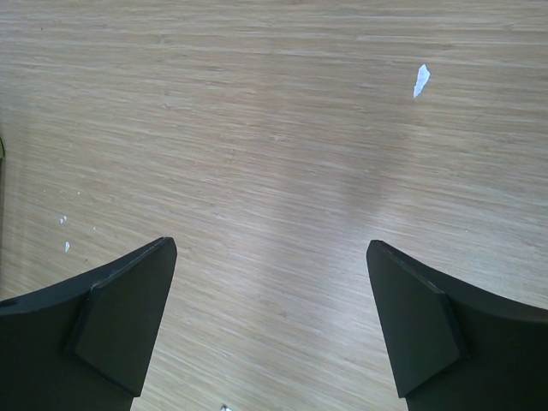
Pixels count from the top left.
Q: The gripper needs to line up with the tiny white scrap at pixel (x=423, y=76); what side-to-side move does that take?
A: Right by 137 mm.
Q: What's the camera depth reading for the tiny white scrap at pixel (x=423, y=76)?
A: Approx. 304 mm.
